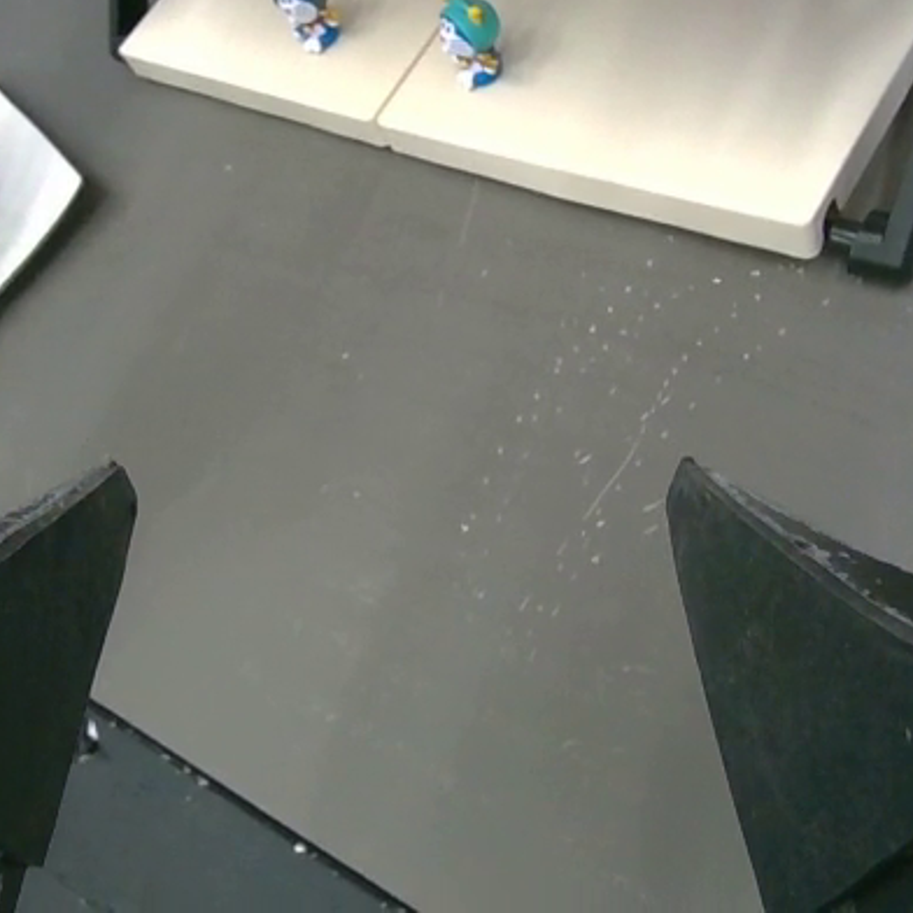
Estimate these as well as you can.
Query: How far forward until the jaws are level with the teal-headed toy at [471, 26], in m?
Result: 0.310
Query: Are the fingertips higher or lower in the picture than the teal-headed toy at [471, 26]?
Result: lower
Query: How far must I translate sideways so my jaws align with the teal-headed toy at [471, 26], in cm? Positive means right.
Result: +2.8
